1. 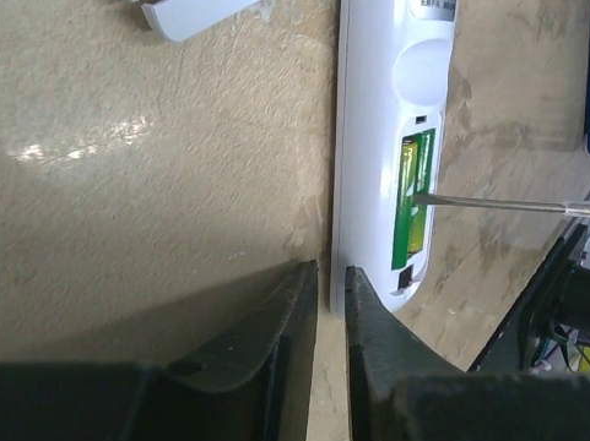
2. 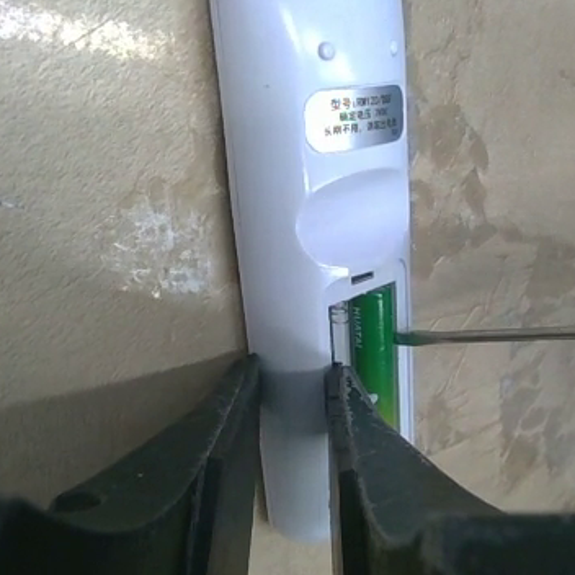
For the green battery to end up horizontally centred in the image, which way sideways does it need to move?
left
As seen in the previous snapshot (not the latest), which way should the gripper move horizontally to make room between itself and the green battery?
left
